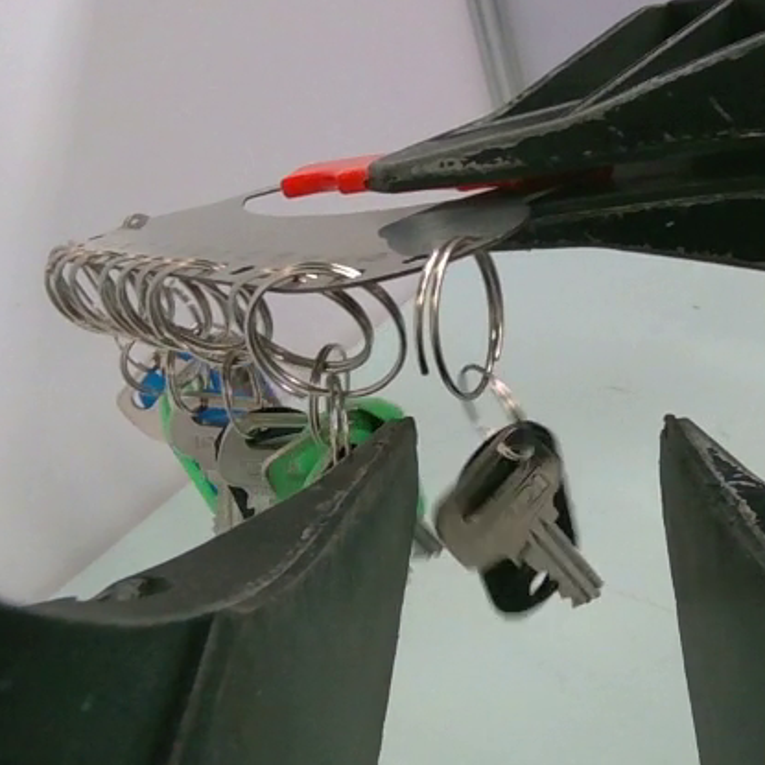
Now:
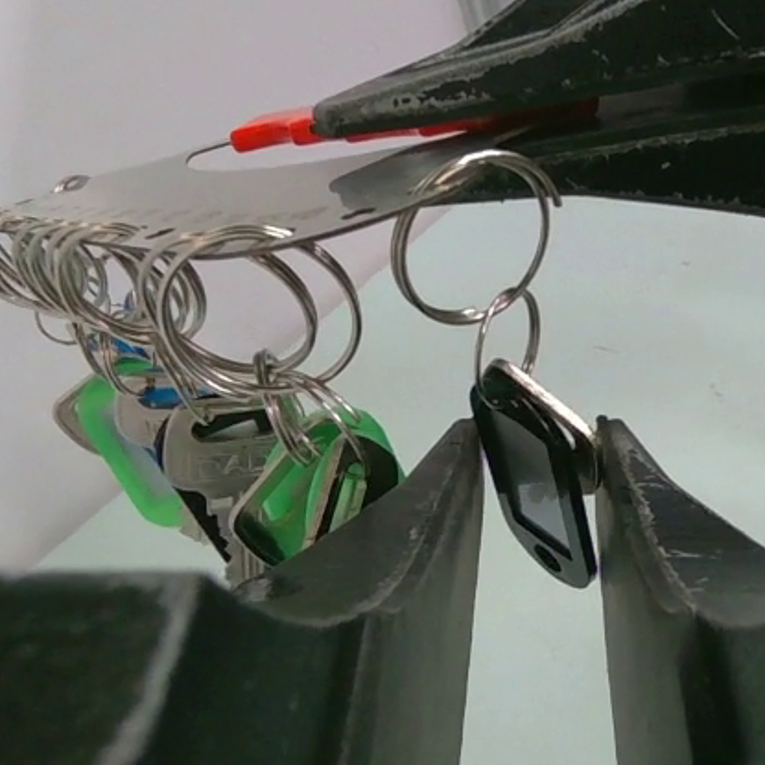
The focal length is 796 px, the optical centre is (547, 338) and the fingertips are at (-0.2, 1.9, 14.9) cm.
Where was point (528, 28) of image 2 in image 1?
[553, 101]
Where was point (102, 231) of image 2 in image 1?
[186, 266]
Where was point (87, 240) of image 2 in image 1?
[173, 274]
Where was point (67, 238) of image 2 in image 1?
[155, 271]
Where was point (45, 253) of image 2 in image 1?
[132, 284]
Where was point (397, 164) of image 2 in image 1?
[441, 217]
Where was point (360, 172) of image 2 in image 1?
[404, 222]
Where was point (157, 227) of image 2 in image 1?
[238, 264]
